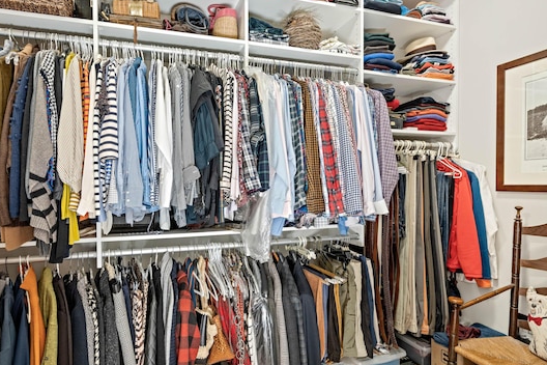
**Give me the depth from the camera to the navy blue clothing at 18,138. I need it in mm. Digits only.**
1516

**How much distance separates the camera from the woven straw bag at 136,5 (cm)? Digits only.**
191.1

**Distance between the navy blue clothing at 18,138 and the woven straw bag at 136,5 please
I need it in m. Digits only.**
0.930

